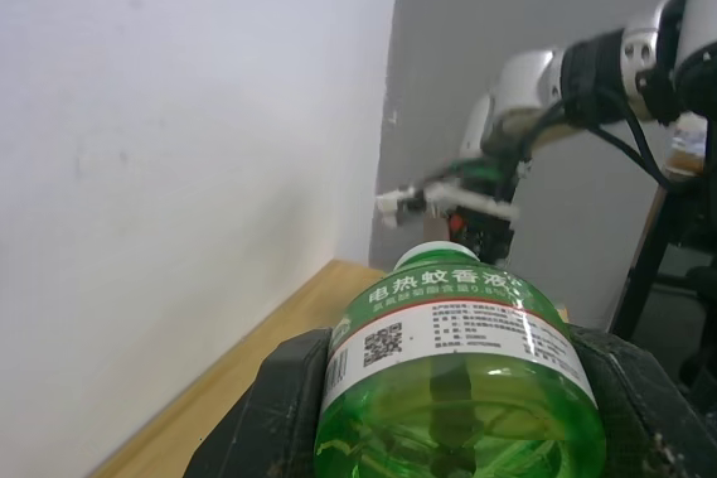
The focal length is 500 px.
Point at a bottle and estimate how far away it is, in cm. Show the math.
Pixel: (460, 434)
Edge pixels: (326, 375), (597, 417)
Span in pixels = sqrt((597 - 326)^2 + (417 - 375)^2) = 274 px
Real span ≈ 3.9 cm
Distance = focal length * real span / span in pixels = 500 * 3.9 / 274 = 7.1 cm
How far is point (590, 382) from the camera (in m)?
0.08
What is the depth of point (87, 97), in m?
0.25
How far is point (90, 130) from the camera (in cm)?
25.0
